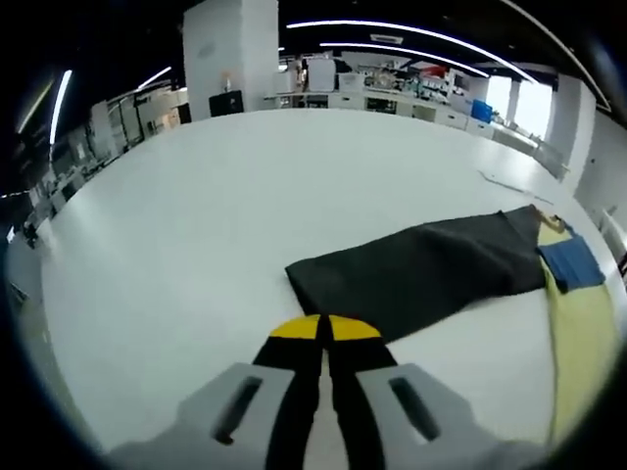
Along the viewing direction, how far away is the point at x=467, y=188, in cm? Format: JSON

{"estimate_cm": 29.4}

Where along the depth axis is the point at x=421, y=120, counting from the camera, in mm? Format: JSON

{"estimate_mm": 757}

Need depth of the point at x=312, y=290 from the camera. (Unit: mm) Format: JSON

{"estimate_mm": 153}

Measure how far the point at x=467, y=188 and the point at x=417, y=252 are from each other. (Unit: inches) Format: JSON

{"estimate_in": 8.8}

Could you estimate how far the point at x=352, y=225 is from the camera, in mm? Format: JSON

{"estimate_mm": 221}

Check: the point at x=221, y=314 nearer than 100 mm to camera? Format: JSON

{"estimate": false}

